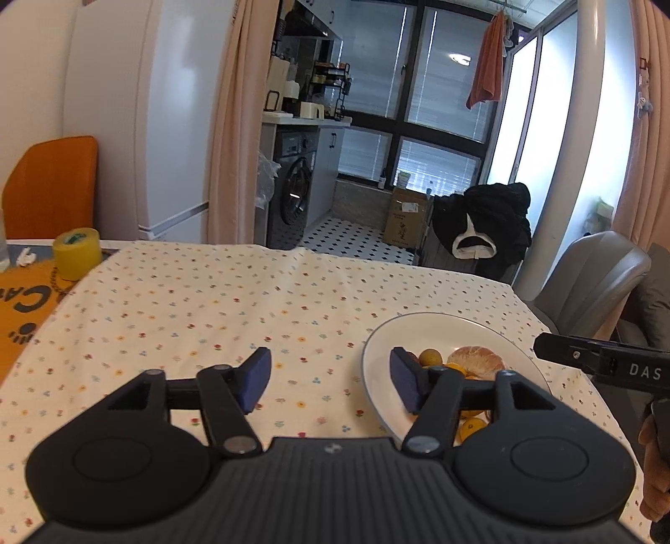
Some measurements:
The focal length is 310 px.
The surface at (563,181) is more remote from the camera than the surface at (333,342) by 24.8 inches.
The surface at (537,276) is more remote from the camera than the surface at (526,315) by 26.7 inches.
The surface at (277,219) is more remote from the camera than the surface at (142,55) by 45.9 inches.
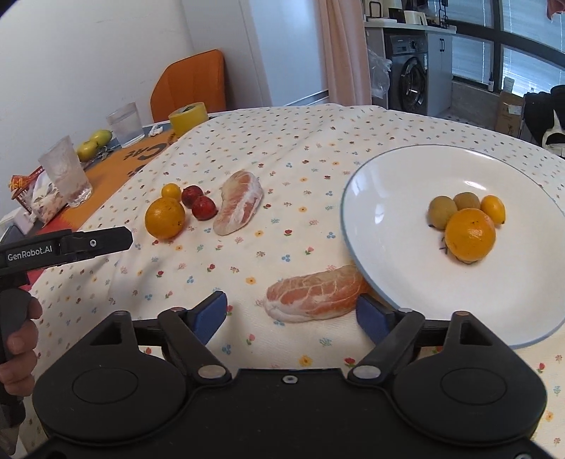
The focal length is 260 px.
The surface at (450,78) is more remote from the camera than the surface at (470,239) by 65.4 inches.
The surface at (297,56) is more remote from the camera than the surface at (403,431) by 33.0 inches.
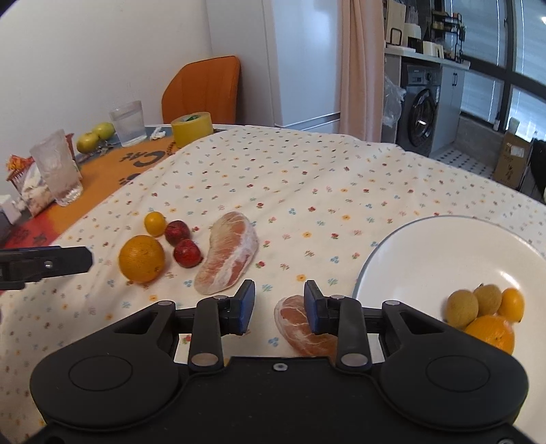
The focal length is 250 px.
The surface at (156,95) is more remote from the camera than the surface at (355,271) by 32.2 inches.
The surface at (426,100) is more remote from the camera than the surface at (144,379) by 52.2 inches.
